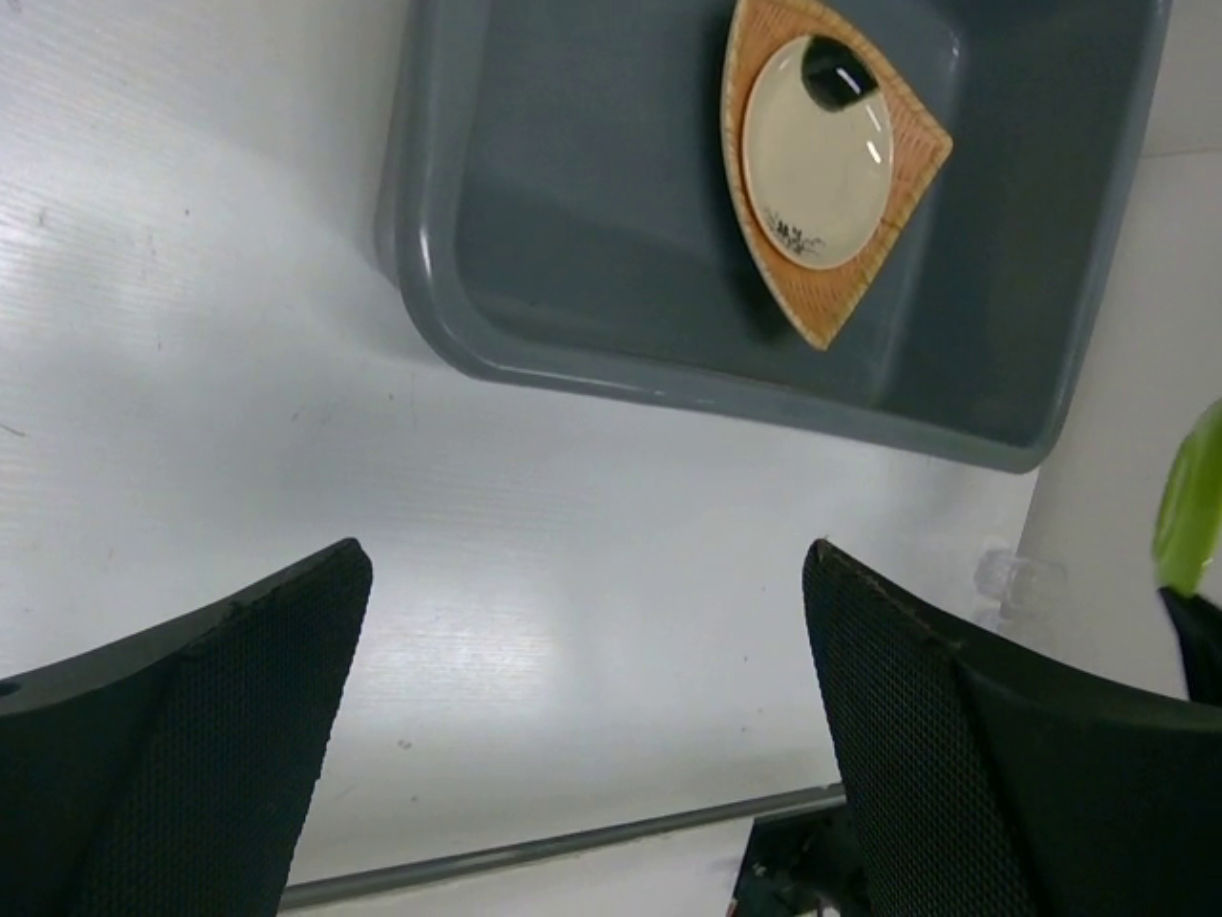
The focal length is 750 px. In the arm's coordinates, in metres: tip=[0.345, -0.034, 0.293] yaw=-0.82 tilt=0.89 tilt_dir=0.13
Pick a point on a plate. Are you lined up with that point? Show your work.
Plate: at (816, 132)
Spot straight below the gripper: (274, 408)
Error right in the picture ≈ 0.344 m
Error up in the picture ≈ 0.169 m
Picture right, in the arm's axes = (cos(yaw), sin(yaw)) = (cos(-0.82), sin(-0.82)) = (0.682, -0.731)
Picture up, in the arm's axes = (-sin(yaw), cos(yaw)) = (0.731, 0.682)
Move = error right × picture right + error up × picture up = 0.344 × (0.682, -0.731) + 0.169 × (0.731, 0.682) = (0.358, -0.136) m
New position = tip + move = (0.345, -0.034) + (0.358, -0.136) = (0.703, -0.170) m
Length of the move = √(0.358² + (-0.136)²) = 0.383 m
Lined up (within 0.02 m)? 0.383 ≥ 0.02, so no
